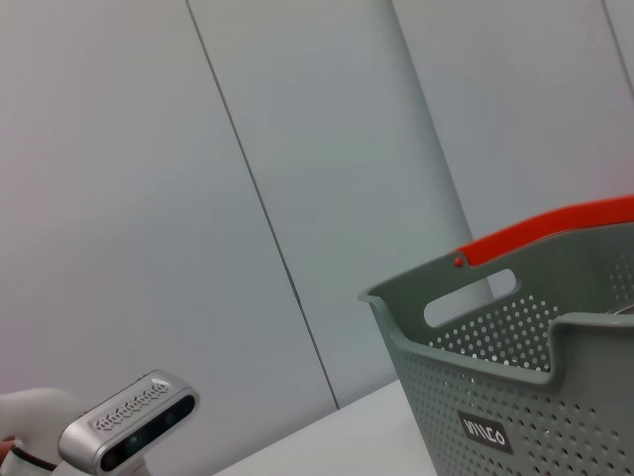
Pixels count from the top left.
Camera-to-spot at pixel (154, 249) range in metres? Reply in plain English.

I'd say 0.795 meters.

How far away does the spot at pixel (399, 340) sit from the point where this was shot in metres? Reply in plain English.

The depth is 0.482 meters.

What's the distance from my viewpoint to the spot at pixel (100, 83) in metres? Reply in plain English.

It's about 0.772 meters away.

Does the spot at pixel (542, 313) lie farther from the camera than the spot at pixel (304, 181)? True or false?

false

Based on this photo, what's the distance between the spot at pixel (154, 249) and the spot at pixel (262, 244) in metres? Reply in plain English.

Looks like 0.146 meters.

How far away does the spot at pixel (262, 244) sit from the point where this was shot in metres? Reply in plain English.

I'd estimate 0.845 meters.

Tell me how far it is between the spot at pixel (260, 410) and the spot at pixel (542, 313). Report lengths in metres. Reply in plain English.

My estimate is 0.415 meters.

How far does the camera sit from the spot at pixel (260, 410) in metres? Reply in plain English.

0.842 meters or so.

